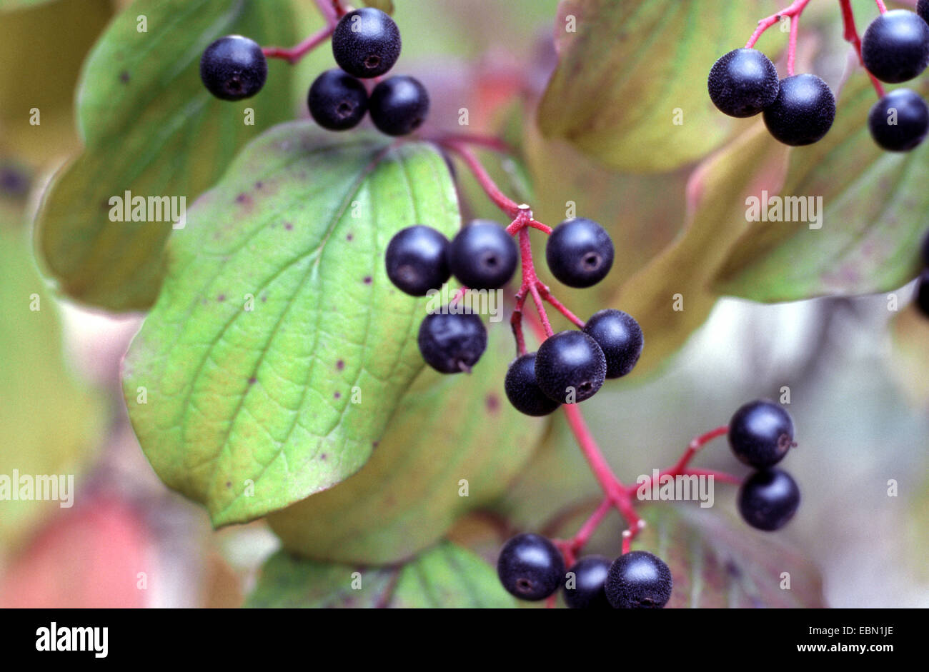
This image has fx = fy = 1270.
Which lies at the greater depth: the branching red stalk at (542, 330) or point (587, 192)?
point (587, 192)
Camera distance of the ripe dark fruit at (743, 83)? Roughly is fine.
11 centimeters
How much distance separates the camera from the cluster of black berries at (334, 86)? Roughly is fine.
12 centimeters
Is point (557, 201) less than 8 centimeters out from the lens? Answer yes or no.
no
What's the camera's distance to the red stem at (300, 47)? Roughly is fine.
13 centimeters
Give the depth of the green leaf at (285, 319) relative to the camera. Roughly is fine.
12 centimeters
